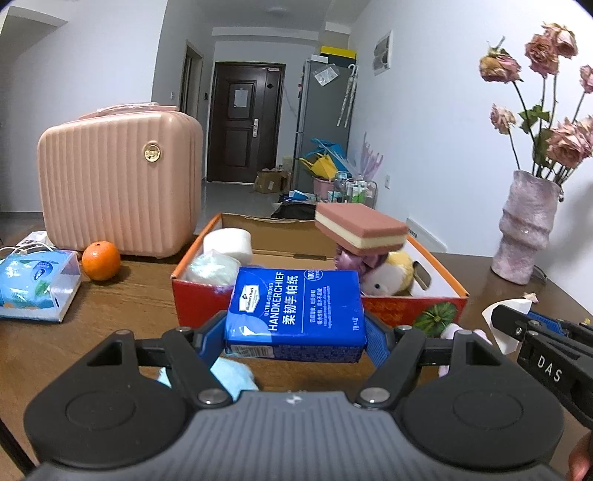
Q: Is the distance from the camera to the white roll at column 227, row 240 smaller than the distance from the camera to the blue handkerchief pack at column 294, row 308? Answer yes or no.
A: no
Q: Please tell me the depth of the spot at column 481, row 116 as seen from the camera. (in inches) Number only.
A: 32.2
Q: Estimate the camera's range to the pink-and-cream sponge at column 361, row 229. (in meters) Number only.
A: 0.271
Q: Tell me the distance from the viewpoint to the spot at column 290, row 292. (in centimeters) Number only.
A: 14.9
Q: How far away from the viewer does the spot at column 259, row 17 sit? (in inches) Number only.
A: 116.2
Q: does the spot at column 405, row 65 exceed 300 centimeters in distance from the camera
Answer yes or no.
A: no
